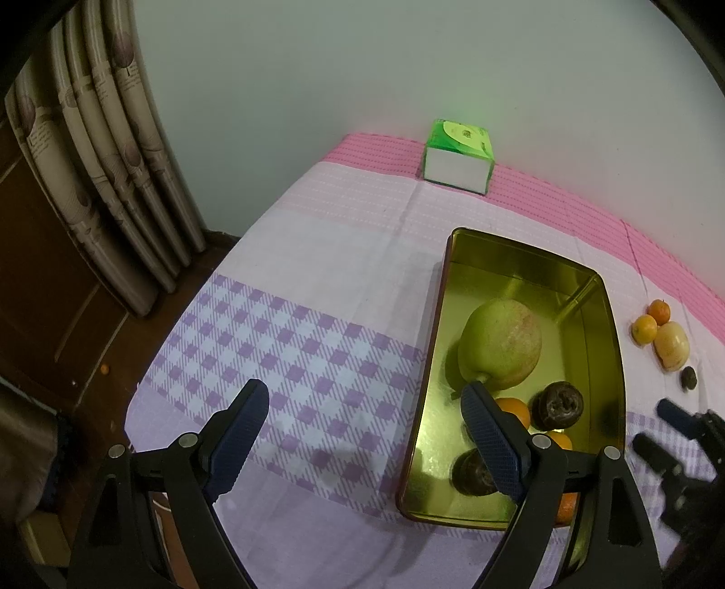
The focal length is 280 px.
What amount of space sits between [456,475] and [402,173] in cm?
37.4

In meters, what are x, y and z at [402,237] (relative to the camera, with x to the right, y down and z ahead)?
(0.042, -0.074, 0.291)

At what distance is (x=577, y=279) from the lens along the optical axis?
0.735 feet

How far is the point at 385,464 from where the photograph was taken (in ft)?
0.565

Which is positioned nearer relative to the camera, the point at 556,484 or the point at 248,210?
the point at 556,484

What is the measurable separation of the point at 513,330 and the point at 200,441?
17.4 centimetres

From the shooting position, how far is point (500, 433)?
74mm

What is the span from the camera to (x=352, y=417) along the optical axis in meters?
0.192

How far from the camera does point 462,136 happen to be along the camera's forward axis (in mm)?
325

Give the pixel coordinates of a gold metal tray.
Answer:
(607, 326)

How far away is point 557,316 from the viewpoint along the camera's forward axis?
0.234m

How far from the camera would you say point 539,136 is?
326 mm

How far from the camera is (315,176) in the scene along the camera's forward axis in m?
0.363

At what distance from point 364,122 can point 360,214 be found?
0.868 ft

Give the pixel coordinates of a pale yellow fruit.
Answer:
[672, 345]

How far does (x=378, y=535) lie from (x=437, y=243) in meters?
0.275

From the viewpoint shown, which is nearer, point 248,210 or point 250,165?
point 250,165

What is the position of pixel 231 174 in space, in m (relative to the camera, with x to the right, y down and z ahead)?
(-0.374, -0.376, 0.662)

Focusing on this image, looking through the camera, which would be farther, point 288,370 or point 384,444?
point 288,370

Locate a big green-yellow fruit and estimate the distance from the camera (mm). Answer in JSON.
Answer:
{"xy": [501, 347], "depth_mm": 159}
